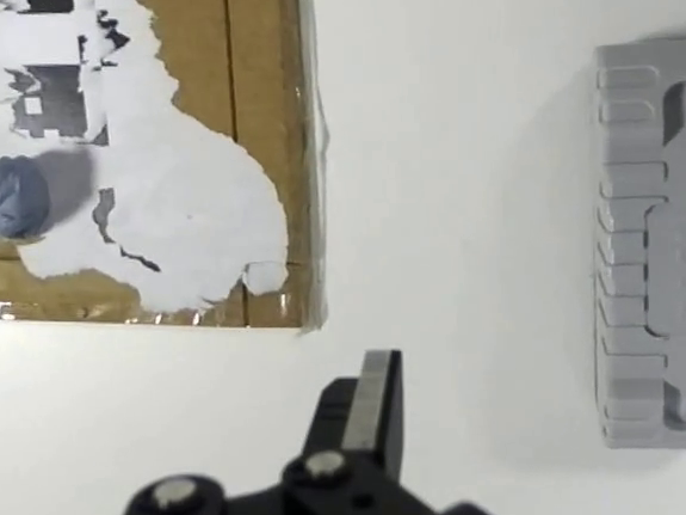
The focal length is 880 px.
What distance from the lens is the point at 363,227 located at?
0.341 metres

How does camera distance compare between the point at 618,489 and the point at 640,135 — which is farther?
the point at 618,489

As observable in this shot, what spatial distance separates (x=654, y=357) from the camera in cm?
26.7

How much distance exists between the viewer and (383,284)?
1.128 ft

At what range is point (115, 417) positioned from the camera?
15.12 inches

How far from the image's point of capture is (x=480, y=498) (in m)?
0.354

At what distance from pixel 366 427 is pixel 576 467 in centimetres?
23.6

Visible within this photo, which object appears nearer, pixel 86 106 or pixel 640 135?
pixel 640 135

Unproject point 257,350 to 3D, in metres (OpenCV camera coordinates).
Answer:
(-0.034, 0.038, 0.362)

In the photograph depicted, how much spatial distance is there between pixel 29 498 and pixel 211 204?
6.39 inches

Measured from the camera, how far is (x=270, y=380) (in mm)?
364

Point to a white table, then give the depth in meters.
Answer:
(453, 154), 0.325 meters

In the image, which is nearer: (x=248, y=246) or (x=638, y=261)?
(x=638, y=261)

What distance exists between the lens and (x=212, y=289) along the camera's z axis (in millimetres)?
356

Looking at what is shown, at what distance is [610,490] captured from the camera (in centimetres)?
34.0

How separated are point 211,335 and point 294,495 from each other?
25.6cm

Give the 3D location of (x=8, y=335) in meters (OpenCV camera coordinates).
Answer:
(-0.136, 0.033, 0.387)

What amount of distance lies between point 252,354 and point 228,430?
3.6 cm
